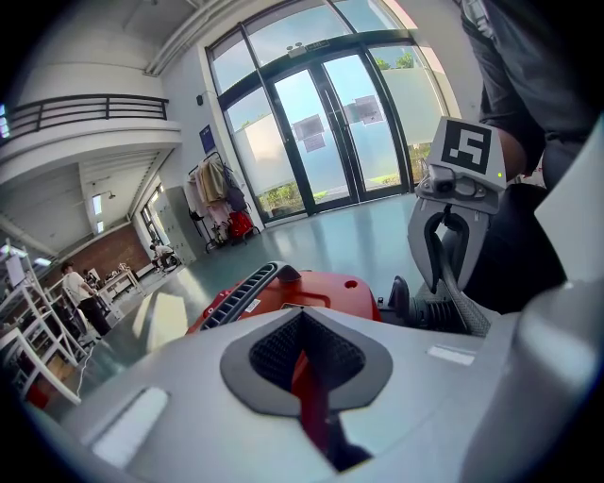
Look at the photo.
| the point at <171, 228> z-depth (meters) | 2.51 |
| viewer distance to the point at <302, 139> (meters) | 1.94 |
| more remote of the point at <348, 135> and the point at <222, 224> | point at <222, 224> |
